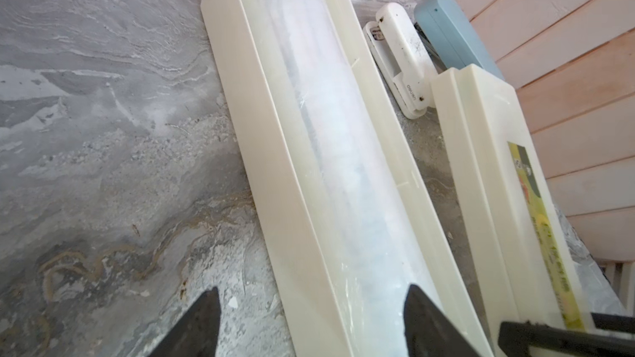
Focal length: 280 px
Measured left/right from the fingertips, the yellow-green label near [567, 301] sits 160 millimetres to the right.
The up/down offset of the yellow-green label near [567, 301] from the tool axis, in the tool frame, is 77 millimetres down.
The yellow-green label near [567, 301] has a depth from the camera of 176 millimetres.
